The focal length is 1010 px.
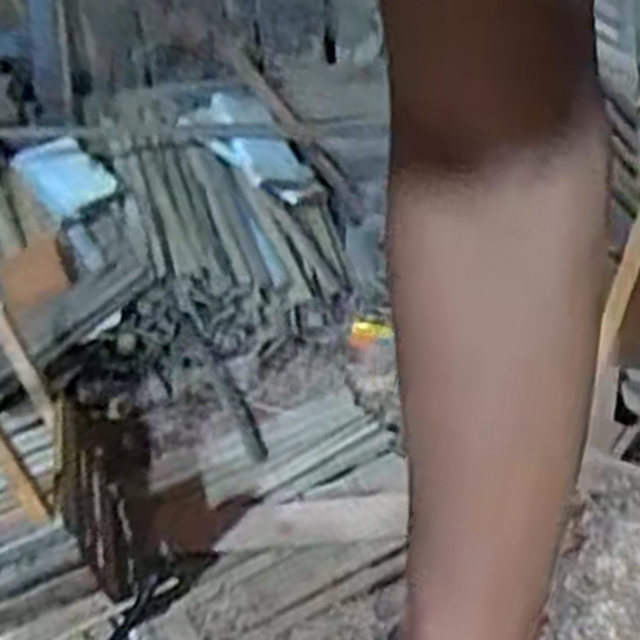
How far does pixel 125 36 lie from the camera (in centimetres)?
170.4

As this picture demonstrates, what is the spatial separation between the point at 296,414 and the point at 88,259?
355mm

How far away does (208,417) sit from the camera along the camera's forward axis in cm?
129.4

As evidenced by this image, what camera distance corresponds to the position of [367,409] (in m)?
1.242

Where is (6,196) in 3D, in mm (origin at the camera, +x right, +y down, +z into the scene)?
(-453, -178, 1547)

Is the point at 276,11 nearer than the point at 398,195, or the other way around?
the point at 398,195

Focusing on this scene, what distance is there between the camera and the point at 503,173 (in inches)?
13.93

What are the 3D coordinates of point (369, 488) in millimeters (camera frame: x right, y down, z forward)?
(55, 185, 1105)

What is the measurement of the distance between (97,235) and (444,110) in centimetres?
112.4

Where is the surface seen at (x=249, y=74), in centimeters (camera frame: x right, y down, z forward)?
(-11.5, -40.9, 174.1)

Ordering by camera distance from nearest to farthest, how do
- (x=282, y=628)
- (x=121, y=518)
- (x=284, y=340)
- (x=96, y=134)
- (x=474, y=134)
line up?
(x=474, y=134) < (x=282, y=628) < (x=121, y=518) < (x=284, y=340) < (x=96, y=134)

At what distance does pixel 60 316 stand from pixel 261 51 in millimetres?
720

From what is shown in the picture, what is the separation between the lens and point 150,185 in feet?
5.053

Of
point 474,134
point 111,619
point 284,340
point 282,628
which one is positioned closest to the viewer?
point 474,134

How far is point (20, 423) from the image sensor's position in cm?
113.2

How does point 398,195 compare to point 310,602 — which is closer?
point 398,195

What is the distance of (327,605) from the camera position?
97.2 centimetres

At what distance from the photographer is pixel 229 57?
173.5 cm

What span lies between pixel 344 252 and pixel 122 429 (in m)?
0.430

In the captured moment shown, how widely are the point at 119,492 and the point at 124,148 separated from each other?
0.649 m

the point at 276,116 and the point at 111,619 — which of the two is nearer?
the point at 111,619

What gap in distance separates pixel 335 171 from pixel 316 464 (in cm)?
68.3

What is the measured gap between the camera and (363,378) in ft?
4.285
